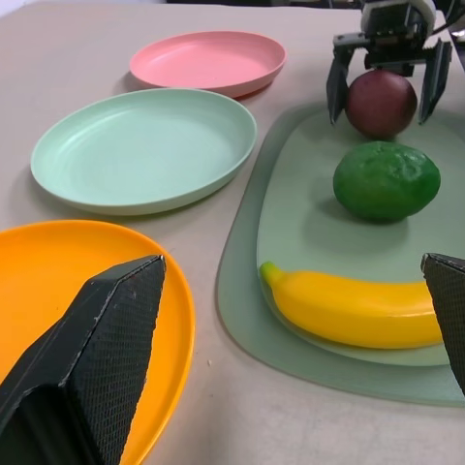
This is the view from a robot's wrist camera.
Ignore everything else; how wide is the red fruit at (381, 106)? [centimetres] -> Roughly 5.7 centimeters.
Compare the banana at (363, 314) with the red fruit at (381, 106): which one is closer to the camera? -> The banana is closer to the camera.
